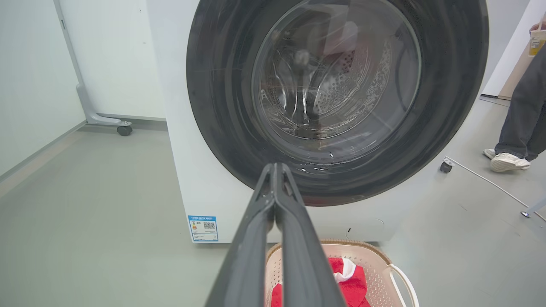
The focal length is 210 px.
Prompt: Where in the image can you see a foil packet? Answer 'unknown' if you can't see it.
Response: unknown

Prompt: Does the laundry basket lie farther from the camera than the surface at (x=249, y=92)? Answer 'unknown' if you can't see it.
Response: Yep.

